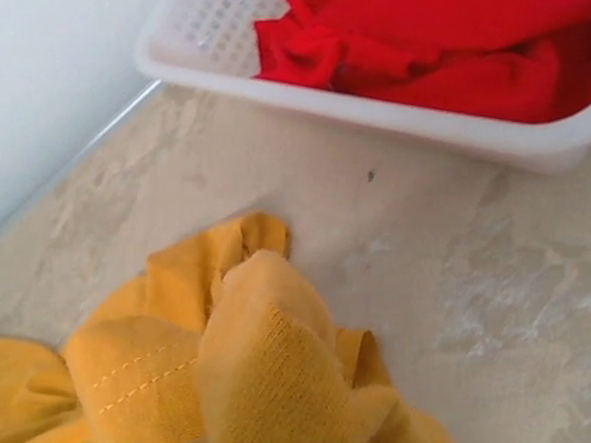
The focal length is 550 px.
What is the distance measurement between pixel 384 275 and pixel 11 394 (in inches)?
14.84

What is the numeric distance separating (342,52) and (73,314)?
351mm

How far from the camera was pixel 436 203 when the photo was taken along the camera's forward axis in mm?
369

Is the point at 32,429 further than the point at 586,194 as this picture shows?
Yes

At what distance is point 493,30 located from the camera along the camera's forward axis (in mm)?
347

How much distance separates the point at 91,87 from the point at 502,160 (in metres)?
0.499

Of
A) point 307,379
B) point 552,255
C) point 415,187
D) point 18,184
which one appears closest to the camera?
point 307,379

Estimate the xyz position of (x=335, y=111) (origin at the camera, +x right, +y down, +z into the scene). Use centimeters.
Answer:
(2.1, -5.9, 30.5)

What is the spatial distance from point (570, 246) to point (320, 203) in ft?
0.553

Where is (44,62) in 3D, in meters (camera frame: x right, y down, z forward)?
(-0.283, -0.179, 0.610)

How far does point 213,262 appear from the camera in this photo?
0.407 m

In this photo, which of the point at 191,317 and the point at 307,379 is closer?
the point at 307,379

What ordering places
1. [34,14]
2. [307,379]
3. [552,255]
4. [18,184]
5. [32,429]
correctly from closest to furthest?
[307,379] < [552,255] < [32,429] < [34,14] < [18,184]

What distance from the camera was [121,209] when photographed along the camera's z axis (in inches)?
21.04

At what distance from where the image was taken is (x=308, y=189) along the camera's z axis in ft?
1.398

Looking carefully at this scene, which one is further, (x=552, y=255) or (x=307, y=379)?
(x=552, y=255)

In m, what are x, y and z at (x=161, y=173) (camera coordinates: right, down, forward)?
(-0.129, -0.046, 0.524)

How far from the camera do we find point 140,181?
21.09 inches

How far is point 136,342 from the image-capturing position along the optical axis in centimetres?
10.8

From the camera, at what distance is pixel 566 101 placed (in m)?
0.316

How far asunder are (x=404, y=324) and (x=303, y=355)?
295 mm

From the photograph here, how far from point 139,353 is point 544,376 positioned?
0.843ft

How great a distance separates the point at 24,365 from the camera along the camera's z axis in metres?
0.508
